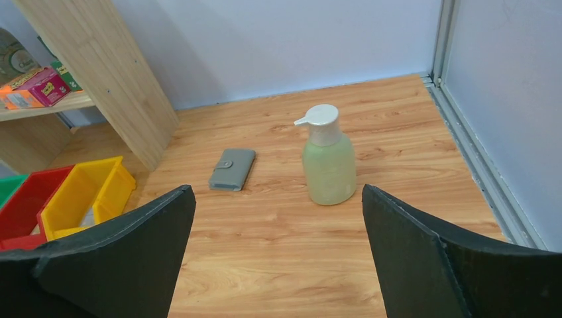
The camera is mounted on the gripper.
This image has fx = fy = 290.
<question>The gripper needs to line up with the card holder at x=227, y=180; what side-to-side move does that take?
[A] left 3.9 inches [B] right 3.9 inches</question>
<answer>A</answer>
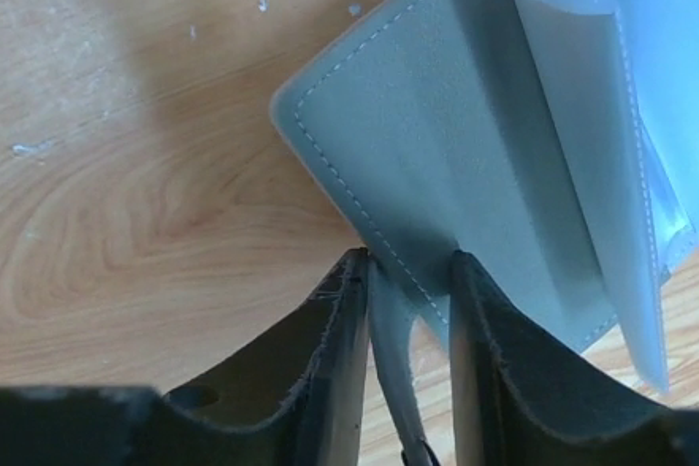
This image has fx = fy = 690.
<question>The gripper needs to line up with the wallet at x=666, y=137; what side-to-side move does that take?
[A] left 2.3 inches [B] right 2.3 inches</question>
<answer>B</answer>
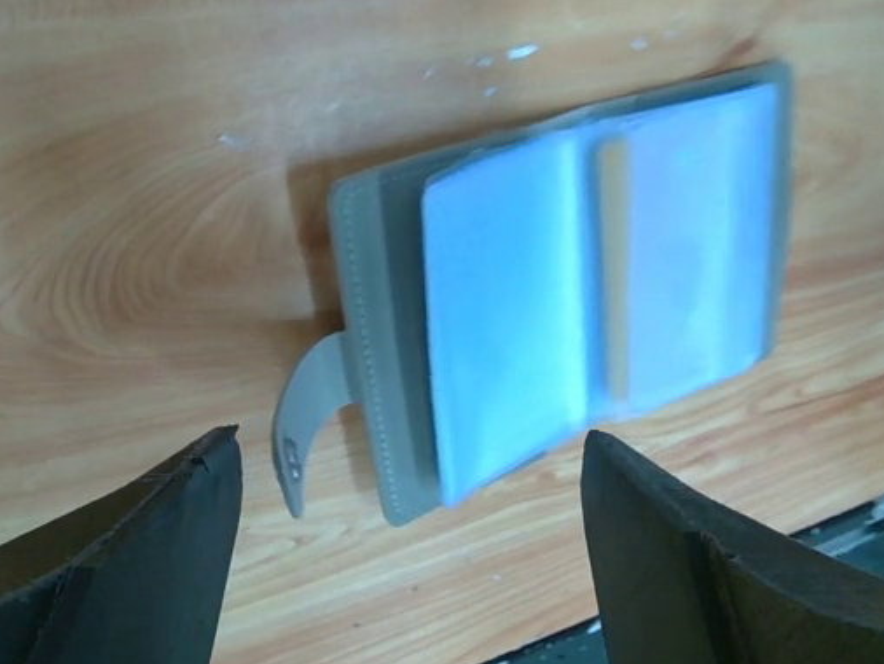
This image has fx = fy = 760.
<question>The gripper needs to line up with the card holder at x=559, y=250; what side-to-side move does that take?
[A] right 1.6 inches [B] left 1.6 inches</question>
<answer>A</answer>
